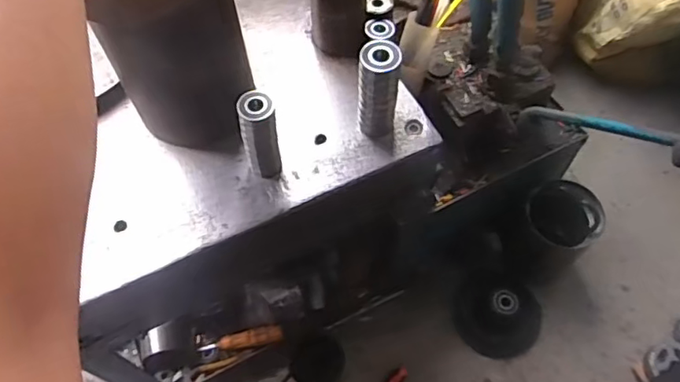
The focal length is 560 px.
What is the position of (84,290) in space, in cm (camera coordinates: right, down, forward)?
(-23.8, 9.3, 51.9)

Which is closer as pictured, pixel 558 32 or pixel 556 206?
pixel 556 206

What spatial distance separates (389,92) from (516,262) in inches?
20.62

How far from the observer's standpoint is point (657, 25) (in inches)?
38.09

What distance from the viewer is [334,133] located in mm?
617

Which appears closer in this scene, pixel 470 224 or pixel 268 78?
pixel 268 78

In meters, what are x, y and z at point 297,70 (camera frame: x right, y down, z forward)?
(-0.051, -0.143, 0.660)

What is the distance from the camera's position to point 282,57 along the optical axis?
0.669 metres

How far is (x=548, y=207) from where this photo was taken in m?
0.901

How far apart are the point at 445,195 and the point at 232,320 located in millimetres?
414

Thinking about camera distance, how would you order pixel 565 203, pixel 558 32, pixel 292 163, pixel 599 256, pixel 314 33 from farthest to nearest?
pixel 558 32 → pixel 599 256 → pixel 565 203 → pixel 314 33 → pixel 292 163

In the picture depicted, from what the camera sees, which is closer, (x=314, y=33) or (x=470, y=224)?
(x=314, y=33)

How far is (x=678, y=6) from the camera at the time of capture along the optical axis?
89.4cm

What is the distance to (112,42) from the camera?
0.489 m

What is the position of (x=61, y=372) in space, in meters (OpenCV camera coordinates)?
(-0.097, 0.064, 0.195)

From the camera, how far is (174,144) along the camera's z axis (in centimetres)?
60.6

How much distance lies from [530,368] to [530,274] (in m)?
0.156

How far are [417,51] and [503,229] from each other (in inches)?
14.56

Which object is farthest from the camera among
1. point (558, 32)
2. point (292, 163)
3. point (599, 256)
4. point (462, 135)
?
point (558, 32)

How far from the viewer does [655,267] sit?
1017 millimetres

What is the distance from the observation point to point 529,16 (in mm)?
1141

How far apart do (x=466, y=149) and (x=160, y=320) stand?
1.550 feet
